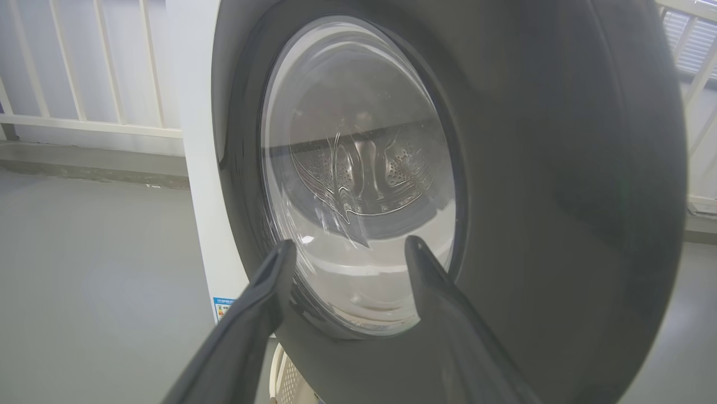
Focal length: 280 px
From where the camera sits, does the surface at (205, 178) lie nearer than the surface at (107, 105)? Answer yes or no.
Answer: yes
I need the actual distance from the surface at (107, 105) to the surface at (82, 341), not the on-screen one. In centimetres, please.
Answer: 94.1 cm
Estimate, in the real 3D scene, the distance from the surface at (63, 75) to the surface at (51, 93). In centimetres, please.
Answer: 10.4 cm
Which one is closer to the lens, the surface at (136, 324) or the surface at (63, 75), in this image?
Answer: the surface at (136, 324)
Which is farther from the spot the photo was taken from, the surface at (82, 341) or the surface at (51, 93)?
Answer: the surface at (51, 93)
